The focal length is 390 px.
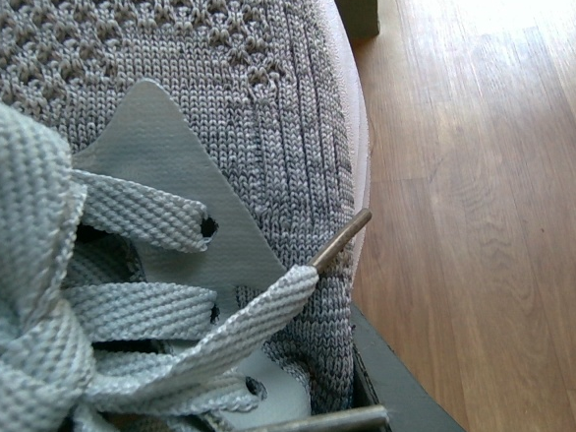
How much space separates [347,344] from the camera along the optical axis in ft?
0.24

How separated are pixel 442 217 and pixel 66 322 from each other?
0.54 meters

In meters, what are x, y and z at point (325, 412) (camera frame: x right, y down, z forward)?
(0.007, 0.038, 0.074)

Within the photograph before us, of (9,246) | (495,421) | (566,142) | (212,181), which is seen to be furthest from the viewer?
(566,142)

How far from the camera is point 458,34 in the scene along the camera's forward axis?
0.66 m

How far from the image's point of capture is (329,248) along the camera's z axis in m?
0.08

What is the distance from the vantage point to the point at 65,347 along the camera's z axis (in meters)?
0.06

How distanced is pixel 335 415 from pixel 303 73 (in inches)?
2.79

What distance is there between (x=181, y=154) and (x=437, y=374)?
0.48 metres

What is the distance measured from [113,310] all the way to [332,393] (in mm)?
43

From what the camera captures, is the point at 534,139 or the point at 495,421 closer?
the point at 495,421

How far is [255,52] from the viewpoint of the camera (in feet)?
0.30

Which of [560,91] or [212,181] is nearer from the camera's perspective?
[212,181]

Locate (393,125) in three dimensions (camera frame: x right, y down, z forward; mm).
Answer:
(167, -143, 620)

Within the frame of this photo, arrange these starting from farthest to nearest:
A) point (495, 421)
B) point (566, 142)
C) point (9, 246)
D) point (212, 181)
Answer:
point (566, 142) → point (495, 421) → point (212, 181) → point (9, 246)

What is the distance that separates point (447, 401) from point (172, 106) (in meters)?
0.49

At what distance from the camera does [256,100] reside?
87 mm

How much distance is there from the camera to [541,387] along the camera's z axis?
44.1cm

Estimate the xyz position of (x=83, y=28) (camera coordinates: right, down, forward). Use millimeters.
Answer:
(-48, -44, 91)

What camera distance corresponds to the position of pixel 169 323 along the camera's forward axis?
0.07 metres

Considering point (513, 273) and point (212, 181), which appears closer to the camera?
point (212, 181)

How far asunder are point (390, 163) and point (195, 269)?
0.55m

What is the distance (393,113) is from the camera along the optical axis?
0.63 meters
